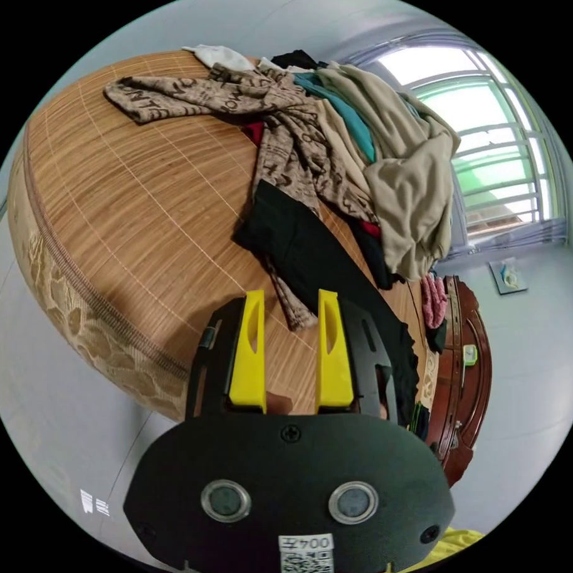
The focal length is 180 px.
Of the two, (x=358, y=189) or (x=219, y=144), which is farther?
(x=358, y=189)

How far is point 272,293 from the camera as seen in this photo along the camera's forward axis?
0.315 m

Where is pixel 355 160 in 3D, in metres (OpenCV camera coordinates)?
(0.222, -0.415, 0.470)

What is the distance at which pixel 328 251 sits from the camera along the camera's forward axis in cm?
37.4

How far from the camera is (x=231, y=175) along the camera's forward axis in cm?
30.2

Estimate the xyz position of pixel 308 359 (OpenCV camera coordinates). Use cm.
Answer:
(4.5, 14.7, 33.6)

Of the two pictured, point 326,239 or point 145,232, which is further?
point 326,239

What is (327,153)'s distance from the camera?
0.441m

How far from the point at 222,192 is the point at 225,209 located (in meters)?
0.037

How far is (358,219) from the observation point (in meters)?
0.538

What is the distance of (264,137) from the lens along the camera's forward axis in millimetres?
350

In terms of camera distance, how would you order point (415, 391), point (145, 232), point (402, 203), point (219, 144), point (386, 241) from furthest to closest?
point (415, 391), point (386, 241), point (402, 203), point (219, 144), point (145, 232)

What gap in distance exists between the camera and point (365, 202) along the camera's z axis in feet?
1.704

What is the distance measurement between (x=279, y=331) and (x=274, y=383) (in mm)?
93

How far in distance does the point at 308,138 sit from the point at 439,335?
6.097 ft

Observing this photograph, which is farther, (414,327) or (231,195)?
(414,327)

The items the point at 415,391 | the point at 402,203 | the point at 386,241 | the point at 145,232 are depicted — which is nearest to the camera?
the point at 145,232

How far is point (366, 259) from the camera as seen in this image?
59.9 centimetres

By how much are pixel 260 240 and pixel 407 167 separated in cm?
53.3

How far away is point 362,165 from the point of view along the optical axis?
18.78 inches

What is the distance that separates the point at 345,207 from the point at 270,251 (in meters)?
0.341

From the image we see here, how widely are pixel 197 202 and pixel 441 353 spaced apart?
6.974 feet

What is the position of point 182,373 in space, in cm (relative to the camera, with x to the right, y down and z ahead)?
(-13.8, 11.2, 19.2)
